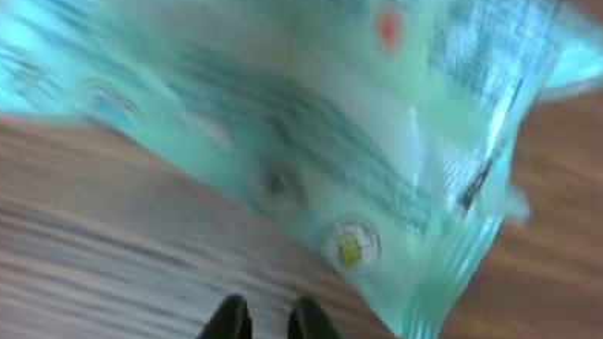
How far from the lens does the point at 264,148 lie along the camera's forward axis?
128 mm

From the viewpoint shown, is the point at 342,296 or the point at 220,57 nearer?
the point at 220,57

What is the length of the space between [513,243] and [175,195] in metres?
0.09

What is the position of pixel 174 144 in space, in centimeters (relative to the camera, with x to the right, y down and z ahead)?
(-3.3, -0.6, 12.8)

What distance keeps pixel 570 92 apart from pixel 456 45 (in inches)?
1.35

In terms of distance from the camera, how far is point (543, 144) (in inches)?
5.35

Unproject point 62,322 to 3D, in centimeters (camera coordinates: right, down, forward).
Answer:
(-6.9, 4.4, 14.1)

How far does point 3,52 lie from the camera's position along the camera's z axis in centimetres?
11.8

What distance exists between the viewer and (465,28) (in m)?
0.12

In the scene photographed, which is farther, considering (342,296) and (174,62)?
(342,296)

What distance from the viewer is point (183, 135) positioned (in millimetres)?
127

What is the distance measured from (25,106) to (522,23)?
0.13 metres

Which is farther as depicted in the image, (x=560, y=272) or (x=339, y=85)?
(x=560, y=272)

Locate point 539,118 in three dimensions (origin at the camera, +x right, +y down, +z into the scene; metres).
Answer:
(0.062, -0.013, 0.134)

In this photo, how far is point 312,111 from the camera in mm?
125

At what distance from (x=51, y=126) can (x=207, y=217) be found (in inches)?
1.86

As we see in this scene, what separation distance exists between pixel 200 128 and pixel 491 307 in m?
0.10

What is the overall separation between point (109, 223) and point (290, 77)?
0.06m

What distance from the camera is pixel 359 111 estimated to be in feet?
0.41

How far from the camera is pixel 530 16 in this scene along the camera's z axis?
0.12 metres

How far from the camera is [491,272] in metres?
0.15
